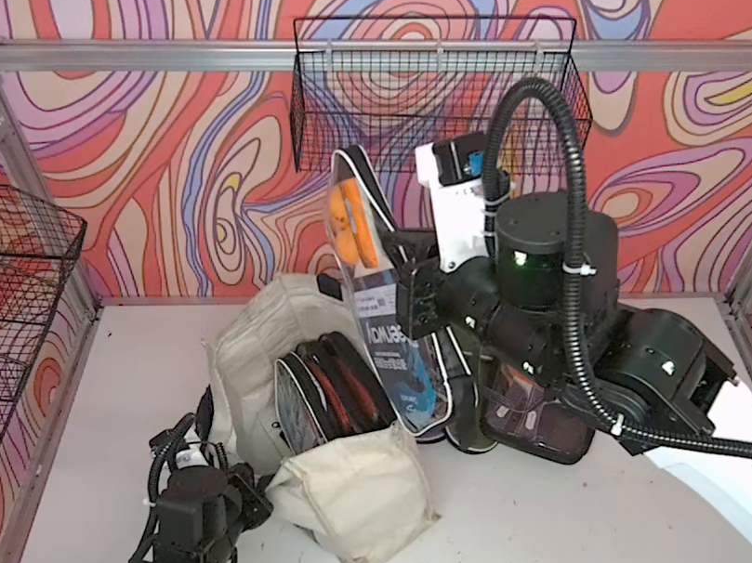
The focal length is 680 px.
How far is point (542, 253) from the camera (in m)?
0.39
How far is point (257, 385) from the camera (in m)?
1.02
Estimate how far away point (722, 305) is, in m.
1.24
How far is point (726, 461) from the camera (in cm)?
40.6
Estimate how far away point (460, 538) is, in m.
0.94
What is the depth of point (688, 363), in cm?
41.6
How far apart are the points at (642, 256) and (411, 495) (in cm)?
65.8
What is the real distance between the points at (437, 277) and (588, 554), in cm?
58.6
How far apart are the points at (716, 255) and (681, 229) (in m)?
0.10
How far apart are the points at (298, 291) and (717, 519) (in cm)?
61.5
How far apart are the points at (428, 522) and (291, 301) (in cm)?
35.5
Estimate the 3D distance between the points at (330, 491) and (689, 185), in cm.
77.3
